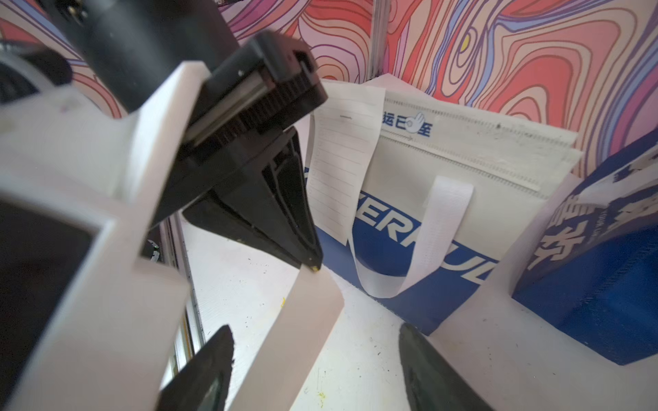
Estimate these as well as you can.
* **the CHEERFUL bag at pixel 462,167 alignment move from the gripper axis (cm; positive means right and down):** (10.8, -3.4)
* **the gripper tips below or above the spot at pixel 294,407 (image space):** above
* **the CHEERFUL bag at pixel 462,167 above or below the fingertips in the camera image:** above
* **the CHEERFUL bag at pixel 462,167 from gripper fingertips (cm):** 15.6
